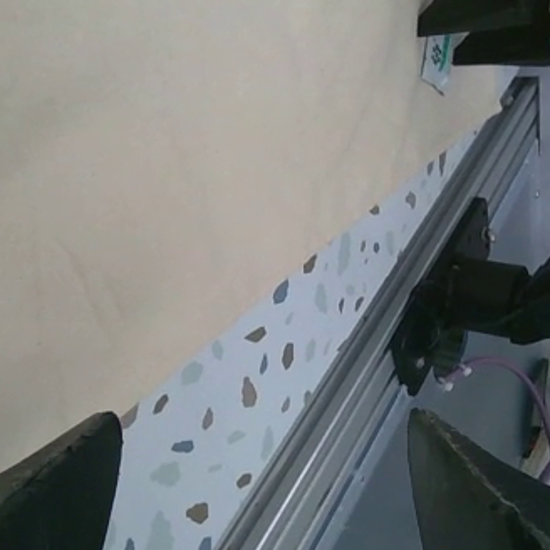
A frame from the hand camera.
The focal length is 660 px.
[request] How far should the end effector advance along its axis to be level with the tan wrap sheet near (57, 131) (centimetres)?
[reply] Roughly 11.3 centimeters.
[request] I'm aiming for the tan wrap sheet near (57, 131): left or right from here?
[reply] Left.
